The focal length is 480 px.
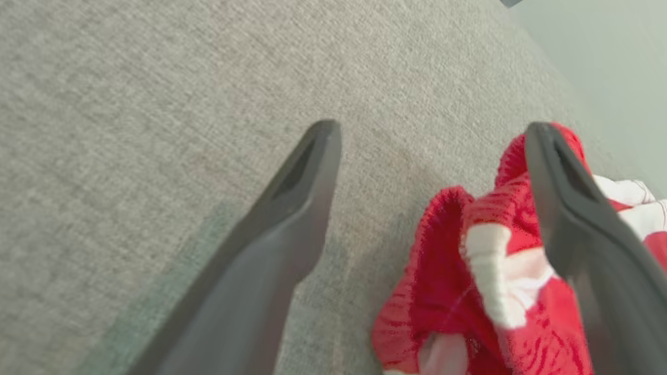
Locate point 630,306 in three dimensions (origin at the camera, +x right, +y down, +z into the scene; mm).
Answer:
(42, 17, 64)

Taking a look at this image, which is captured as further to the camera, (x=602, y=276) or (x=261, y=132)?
(x=261, y=132)

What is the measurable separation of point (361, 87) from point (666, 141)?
2.418 ft

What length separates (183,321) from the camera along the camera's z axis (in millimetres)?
68

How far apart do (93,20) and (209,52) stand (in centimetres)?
3.1

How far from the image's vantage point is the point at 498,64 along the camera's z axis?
261 mm

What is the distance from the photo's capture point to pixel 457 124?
211 millimetres

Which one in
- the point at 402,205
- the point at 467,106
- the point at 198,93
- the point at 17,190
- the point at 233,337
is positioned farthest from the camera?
the point at 467,106

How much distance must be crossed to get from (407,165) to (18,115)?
0.12 metres

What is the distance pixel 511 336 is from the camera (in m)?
0.10

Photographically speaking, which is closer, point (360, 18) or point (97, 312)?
point (97, 312)

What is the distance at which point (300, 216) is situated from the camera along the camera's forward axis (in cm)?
8.3

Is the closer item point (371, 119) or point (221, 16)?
point (221, 16)

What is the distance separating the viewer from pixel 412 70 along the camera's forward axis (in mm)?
203

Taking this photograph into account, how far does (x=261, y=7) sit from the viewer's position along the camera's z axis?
0.534 feet

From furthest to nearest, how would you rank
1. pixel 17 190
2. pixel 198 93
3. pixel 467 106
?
pixel 467 106, pixel 198 93, pixel 17 190

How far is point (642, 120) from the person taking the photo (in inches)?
26.57

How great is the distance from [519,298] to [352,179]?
0.08 meters

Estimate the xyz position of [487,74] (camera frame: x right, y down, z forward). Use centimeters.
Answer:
(8.5, -6.2, 24.7)

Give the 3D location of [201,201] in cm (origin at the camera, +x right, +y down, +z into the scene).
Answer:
(-3.4, 0.3, 13.4)

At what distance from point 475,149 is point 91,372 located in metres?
0.16

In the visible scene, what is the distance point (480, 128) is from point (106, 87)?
16.0 centimetres

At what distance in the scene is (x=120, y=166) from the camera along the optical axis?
0.12 meters
